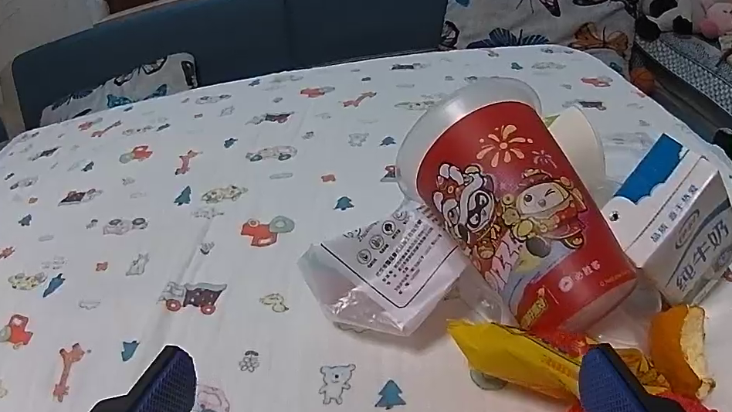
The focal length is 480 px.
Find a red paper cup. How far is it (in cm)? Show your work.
Position in the image: (481, 155)
Edges: (461, 244), (578, 178)
Span in pixels = √((578 − 461)² + (244 − 178)²) = 134 px
Actual span ≈ 6.3 cm
Distance = focal length × actual span / span in pixels = 480 × 6.3 / 134 = 22.6 cm
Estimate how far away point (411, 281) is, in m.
0.256
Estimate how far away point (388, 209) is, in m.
0.382
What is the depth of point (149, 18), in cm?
127.6
